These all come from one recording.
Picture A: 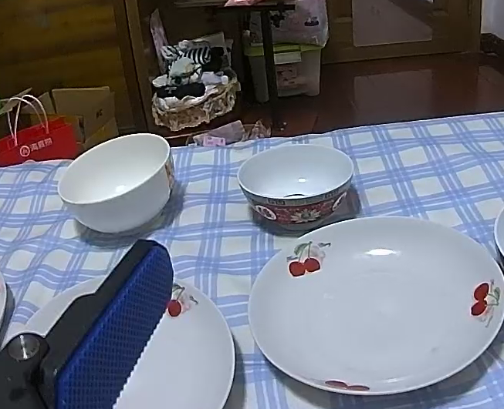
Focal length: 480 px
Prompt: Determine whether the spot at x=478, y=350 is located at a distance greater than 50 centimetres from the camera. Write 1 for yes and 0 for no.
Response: 0

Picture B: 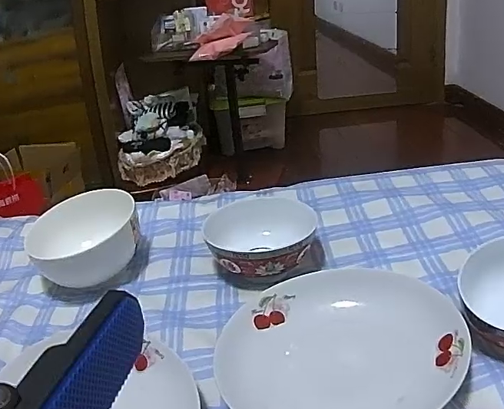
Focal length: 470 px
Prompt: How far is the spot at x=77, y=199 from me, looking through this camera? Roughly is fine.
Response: 55 centimetres

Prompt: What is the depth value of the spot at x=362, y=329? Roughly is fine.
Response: 37 centimetres

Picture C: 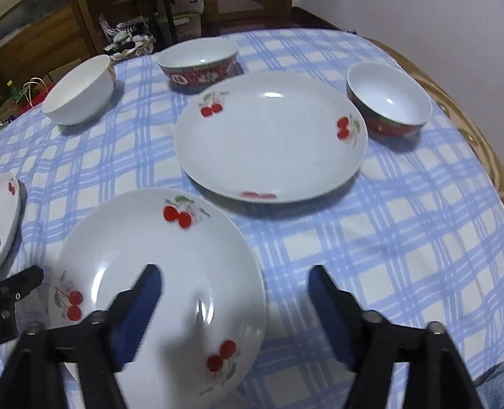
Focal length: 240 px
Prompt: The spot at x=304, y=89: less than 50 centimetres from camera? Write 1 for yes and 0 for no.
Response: 1

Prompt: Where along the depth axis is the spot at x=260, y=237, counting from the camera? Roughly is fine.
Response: 20 centimetres

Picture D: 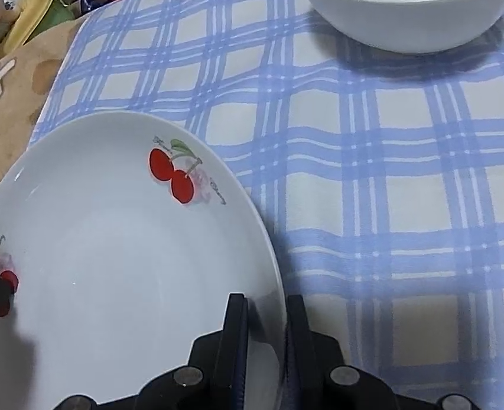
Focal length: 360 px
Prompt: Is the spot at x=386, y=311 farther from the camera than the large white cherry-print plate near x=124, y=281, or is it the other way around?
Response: the large white cherry-print plate near x=124, y=281

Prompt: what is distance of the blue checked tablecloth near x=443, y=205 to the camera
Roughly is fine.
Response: 15 centimetres

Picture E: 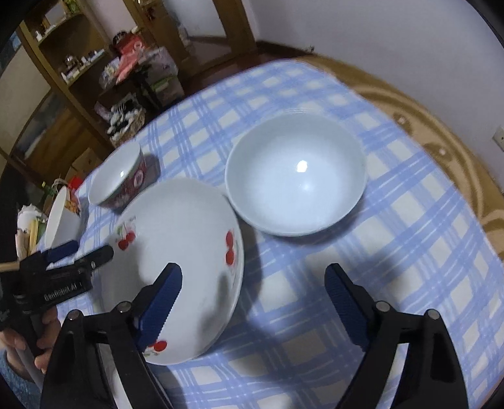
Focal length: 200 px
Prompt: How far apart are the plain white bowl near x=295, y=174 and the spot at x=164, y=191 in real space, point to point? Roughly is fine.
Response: 14 centimetres

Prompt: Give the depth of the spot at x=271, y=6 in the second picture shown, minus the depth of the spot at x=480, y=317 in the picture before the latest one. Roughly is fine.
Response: 180 centimetres

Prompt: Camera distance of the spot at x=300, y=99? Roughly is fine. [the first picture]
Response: 179 centimetres

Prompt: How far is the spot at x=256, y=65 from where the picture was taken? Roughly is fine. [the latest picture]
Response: 141 centimetres

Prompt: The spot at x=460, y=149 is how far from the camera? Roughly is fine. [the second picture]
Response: 178 centimetres

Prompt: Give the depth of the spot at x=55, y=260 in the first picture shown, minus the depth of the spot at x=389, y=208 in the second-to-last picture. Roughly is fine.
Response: 32 centimetres

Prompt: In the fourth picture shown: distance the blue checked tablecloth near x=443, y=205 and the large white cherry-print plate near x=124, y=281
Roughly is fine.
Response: 15 centimetres

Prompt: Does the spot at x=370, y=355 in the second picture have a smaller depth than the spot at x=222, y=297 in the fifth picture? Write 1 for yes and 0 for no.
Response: 0

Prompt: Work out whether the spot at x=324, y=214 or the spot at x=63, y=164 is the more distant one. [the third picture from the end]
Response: the spot at x=63, y=164

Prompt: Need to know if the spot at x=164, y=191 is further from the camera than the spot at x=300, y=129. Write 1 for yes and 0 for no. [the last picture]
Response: 1

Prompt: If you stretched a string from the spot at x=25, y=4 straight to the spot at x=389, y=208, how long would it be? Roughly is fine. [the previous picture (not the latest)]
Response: 80 centimetres

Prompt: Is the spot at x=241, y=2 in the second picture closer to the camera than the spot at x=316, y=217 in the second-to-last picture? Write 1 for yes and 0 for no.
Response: 0

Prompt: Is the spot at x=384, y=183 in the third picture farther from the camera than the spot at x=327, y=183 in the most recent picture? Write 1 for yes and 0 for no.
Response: 1

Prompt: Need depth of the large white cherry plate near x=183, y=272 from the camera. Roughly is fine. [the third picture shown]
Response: 19 centimetres

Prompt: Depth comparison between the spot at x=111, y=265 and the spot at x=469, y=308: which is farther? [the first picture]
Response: the spot at x=111, y=265

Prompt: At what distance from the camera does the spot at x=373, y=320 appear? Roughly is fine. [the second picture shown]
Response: 38 centimetres

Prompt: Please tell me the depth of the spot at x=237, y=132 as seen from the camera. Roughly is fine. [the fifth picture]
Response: 25 centimetres

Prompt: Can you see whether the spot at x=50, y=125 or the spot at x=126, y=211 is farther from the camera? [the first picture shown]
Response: the spot at x=50, y=125

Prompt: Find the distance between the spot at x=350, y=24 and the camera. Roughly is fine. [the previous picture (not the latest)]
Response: 17 centimetres

